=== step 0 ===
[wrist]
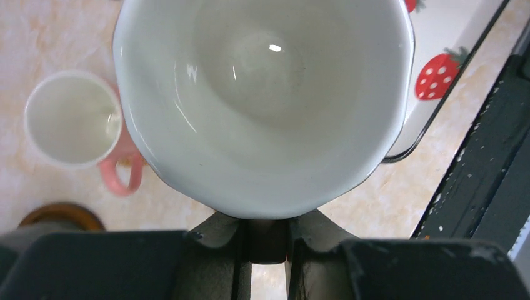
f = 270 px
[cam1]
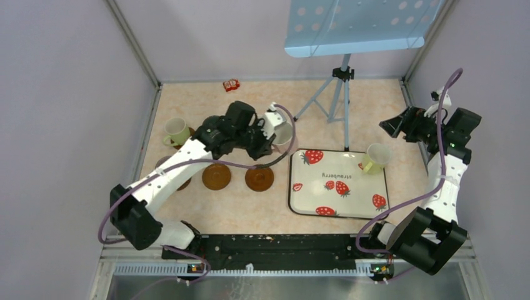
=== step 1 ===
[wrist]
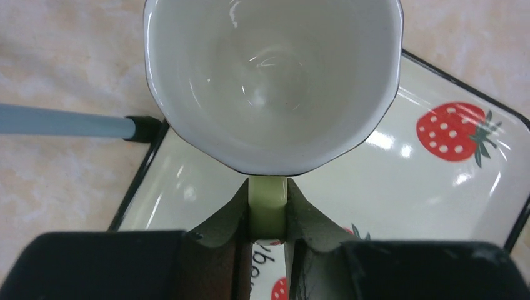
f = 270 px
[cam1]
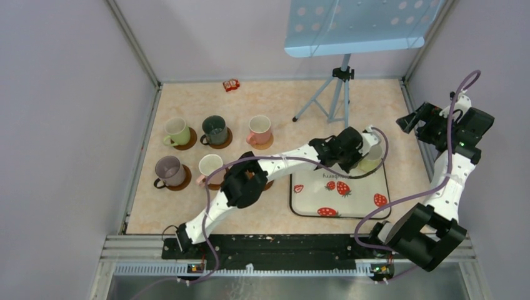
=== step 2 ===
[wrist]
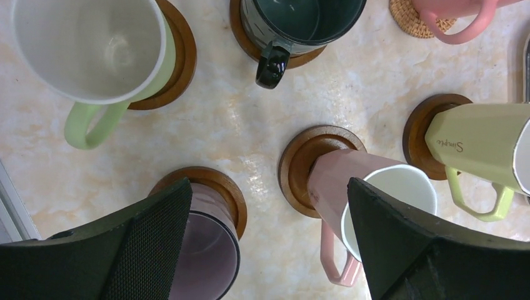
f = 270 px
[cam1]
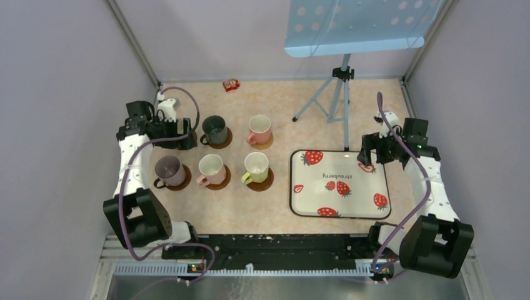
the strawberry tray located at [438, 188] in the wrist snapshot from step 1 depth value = 208 millimetres.
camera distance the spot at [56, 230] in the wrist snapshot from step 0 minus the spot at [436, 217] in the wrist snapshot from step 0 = -51 millimetres.
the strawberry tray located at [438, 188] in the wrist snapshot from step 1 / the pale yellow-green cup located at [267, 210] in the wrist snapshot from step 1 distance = 169 millimetres.
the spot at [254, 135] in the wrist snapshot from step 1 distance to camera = 106 millimetres.
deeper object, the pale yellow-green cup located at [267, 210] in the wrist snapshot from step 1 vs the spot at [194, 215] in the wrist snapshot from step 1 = The spot at [194, 215] in the wrist snapshot from step 1.
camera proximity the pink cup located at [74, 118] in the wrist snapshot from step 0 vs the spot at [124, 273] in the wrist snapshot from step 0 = The spot at [124, 273] in the wrist snapshot from step 0.
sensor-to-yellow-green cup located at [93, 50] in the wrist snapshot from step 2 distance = 213 millimetres.
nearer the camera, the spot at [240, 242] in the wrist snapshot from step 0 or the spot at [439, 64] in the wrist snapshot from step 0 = The spot at [240, 242] in the wrist snapshot from step 0.
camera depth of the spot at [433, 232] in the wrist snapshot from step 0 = 347 millimetres.
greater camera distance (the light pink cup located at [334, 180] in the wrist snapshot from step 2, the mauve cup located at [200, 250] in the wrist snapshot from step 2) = The mauve cup.
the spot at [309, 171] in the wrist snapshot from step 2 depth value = 305 millimetres.
